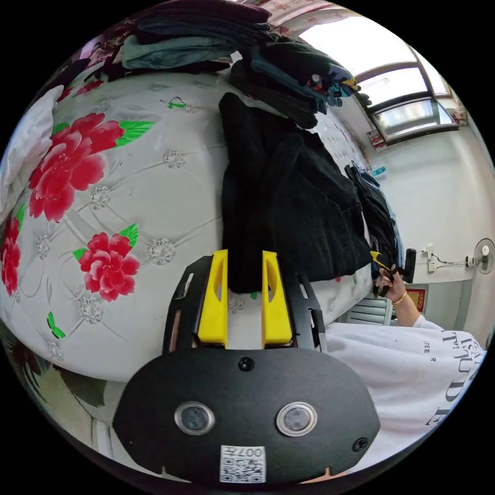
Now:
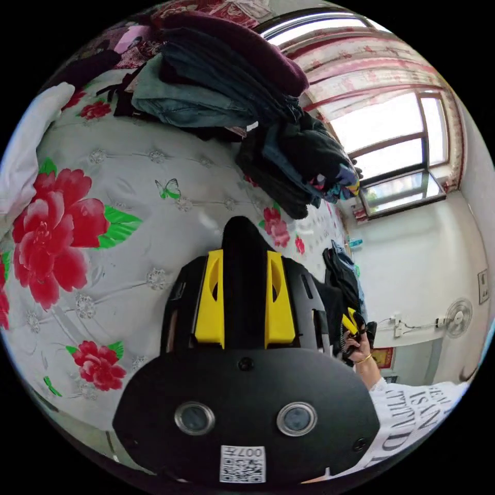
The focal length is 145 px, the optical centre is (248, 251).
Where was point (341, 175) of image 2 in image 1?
[333, 71]
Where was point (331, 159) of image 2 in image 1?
[318, 59]
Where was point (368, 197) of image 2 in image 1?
[382, 123]
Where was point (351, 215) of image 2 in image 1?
[369, 142]
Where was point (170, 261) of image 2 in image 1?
[184, 145]
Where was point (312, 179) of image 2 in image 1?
[308, 81]
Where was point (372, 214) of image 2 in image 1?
[389, 139]
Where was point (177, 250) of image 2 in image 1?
[190, 138]
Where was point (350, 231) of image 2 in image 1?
[370, 159]
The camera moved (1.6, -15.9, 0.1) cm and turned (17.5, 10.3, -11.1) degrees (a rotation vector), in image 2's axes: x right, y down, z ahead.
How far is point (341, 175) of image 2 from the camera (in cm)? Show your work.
Same point in image 1: (333, 71)
Lens distortion: too large to triangulate
Depth ≈ 33.1 cm
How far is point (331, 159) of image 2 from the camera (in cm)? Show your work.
Same point in image 1: (318, 59)
Lens distortion: too large to triangulate
Depth ≈ 30.4 cm
